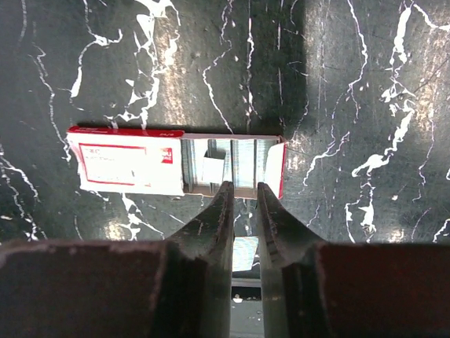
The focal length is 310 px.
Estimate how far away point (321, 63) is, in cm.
16.2
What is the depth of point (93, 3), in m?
0.156
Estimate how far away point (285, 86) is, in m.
0.169
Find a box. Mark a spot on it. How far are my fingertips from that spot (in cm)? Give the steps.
Where the fingertips would meet: pixel (247, 192), depth ≈ 14.9 cm
Box: pixel (121, 160), depth ≈ 18.2 cm
Ahead = object depth - fingertip depth = 18.2 - 14.9 = 3.3 cm
Right of the fingertips ≈ -7.5 cm
Down from the fingertips ≈ -1.5 cm
Distance = sqrt(ahead^2 + right^2 + down^2) = sqrt(3.3^2 + (-7.5)^2 + (-1.5)^2) = 8.3 cm
